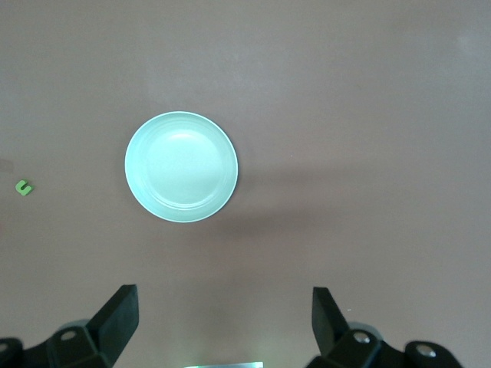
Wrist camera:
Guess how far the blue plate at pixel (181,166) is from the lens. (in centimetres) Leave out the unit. 54.5
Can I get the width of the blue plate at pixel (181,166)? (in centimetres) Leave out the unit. 19.9
